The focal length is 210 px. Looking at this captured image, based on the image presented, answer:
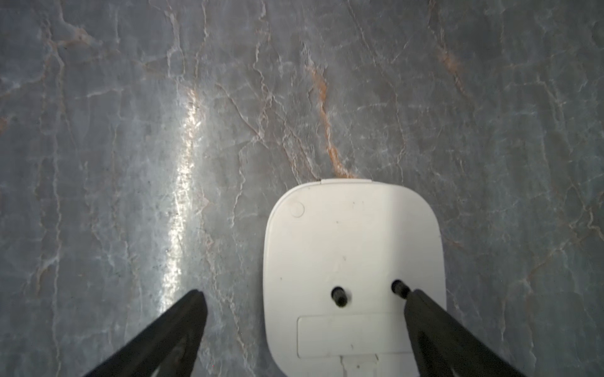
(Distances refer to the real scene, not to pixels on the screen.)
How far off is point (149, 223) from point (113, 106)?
7.8 cm

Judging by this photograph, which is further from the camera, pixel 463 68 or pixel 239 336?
pixel 463 68

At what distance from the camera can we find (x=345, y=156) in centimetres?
14.8

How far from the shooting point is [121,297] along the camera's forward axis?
0.130 metres

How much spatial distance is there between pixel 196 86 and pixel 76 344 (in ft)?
0.543

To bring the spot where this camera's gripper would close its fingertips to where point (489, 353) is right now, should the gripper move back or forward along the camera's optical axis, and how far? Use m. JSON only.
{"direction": "back", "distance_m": 0.033}

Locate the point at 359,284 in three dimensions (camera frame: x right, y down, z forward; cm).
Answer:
(2.7, 4.5, 10.1)

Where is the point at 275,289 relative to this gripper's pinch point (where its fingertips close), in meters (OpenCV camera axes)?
(-0.014, -0.004, 0.004)

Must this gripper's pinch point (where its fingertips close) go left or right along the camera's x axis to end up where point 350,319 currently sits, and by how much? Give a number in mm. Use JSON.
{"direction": "right", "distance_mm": 21}

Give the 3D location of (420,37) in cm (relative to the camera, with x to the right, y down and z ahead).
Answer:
(8.9, -10.3, 16.0)

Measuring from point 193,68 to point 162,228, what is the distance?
0.103 meters

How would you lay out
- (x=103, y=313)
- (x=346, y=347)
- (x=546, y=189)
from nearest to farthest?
(x=346, y=347)
(x=103, y=313)
(x=546, y=189)

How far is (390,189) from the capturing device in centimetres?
10.7

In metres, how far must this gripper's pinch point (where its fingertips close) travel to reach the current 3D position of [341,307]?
0.018

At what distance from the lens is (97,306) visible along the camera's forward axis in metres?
0.129

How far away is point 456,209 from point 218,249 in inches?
6.49

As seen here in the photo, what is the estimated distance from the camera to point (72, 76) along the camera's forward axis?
0.467ft

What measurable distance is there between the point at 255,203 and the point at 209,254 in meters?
0.042

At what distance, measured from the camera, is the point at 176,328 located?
0.249 ft

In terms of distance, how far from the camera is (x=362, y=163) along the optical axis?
0.485 feet

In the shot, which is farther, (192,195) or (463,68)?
(463,68)

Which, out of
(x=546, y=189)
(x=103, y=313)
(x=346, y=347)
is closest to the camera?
(x=346, y=347)

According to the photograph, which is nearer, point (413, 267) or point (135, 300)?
point (413, 267)

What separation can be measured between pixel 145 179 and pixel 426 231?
0.556 feet

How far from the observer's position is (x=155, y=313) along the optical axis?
131mm

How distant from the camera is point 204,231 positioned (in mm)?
137

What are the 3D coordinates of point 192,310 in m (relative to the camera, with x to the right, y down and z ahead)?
(-0.045, 0.048, 0.086)
